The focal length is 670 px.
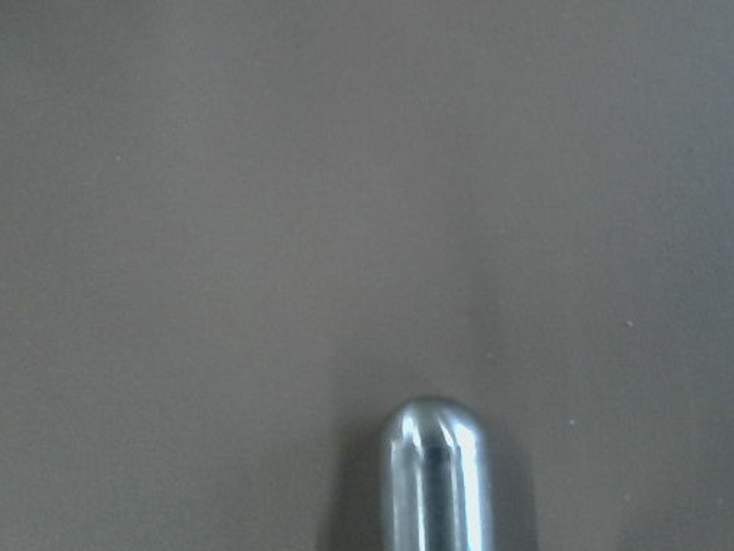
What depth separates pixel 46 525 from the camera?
0.166 meters

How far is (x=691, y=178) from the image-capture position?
156 millimetres

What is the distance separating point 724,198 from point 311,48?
105 mm

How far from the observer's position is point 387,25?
162 millimetres

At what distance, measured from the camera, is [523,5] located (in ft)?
0.524

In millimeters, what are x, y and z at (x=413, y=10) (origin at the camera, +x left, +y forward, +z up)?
(-11, 162, 64)

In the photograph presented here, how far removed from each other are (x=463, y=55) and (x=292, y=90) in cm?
4.2

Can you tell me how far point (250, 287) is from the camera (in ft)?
0.535

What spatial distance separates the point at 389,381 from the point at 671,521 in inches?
2.90

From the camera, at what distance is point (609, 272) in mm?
157

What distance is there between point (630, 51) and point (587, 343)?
7.0cm

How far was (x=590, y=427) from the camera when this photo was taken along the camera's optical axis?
0.513ft

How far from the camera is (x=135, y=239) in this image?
0.543 ft

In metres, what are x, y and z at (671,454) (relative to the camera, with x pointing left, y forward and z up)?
(-0.071, 0.155, -0.042)

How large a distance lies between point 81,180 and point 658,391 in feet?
0.483

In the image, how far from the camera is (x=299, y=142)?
163mm

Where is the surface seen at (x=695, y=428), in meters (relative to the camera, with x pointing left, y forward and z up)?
(-0.077, 0.155, -0.036)
